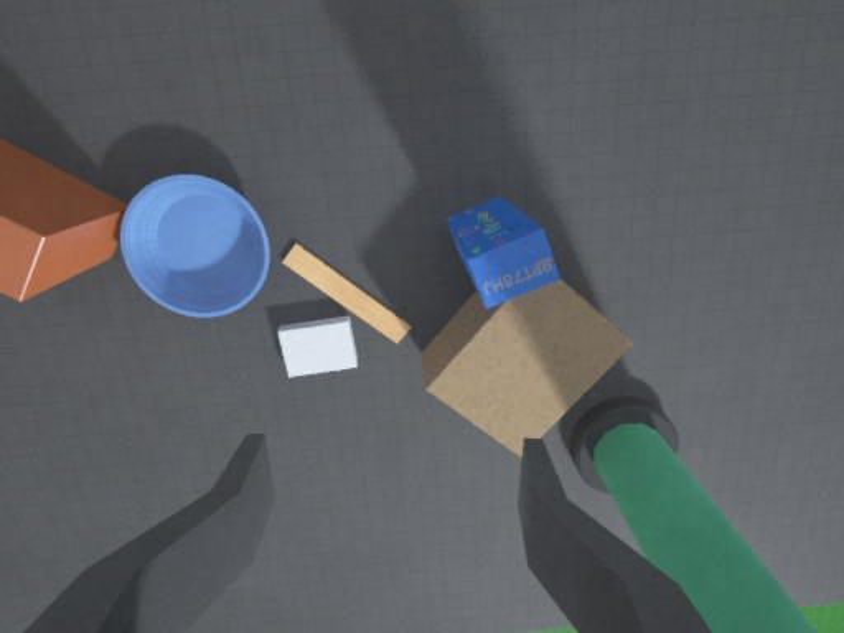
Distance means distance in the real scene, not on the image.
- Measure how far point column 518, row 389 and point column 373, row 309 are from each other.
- 12.8 cm
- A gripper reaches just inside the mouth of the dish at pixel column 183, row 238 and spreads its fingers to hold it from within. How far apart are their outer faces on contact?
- 9.6 cm
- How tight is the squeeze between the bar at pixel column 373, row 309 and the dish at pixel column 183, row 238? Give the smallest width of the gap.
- 1.5 cm
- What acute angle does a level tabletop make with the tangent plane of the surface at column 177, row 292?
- 58 deg
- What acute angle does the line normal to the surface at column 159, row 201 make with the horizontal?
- 33 deg
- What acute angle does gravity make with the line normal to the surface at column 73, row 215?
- 90 deg
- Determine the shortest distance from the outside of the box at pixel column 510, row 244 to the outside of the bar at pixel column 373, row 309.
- 6.9 cm
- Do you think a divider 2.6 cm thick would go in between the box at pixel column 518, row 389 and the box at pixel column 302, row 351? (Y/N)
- Y
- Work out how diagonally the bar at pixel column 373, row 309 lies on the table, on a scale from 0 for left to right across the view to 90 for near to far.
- 38 deg
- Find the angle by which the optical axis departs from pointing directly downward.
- 20 deg
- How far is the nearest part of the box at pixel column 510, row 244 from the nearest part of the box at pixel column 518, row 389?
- 0.9 cm
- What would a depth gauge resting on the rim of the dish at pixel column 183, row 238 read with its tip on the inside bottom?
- 2.1 cm
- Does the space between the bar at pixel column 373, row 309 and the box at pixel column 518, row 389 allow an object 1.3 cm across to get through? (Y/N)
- Y
